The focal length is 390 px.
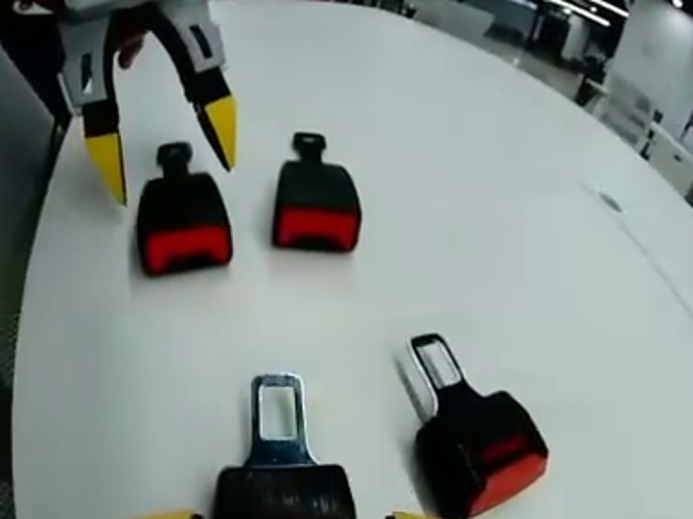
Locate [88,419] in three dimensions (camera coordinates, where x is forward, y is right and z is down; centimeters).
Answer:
(13.6, -11.5, 6.9)

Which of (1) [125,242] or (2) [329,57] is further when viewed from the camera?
(2) [329,57]

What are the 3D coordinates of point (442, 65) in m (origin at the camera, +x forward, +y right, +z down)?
(0.761, 0.222, -0.426)

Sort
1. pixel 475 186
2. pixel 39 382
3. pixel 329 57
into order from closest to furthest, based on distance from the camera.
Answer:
pixel 39 382 < pixel 475 186 < pixel 329 57

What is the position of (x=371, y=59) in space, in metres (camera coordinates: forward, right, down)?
(0.651, 0.059, -0.368)

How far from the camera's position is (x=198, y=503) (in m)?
0.125

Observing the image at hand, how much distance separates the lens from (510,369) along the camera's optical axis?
0.689ft

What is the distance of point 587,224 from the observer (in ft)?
1.248

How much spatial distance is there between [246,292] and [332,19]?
3.555ft

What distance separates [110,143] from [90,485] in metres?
0.190

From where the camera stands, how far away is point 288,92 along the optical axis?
0.445m

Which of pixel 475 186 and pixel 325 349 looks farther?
pixel 475 186

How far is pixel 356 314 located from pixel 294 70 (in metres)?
0.441

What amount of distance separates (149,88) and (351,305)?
0.398 meters

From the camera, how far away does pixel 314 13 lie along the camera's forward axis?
105.6 cm

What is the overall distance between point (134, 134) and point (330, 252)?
234 millimetres

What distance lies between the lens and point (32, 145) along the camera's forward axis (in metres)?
0.277

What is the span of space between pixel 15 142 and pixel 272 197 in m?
0.252

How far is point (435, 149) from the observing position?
1.307ft

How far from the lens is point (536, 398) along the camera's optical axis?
199 millimetres

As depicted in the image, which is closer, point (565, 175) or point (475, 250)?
point (475, 250)

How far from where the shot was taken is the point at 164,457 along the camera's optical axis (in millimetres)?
134

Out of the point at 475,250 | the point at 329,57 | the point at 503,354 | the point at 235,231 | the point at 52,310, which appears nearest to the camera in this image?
the point at 52,310
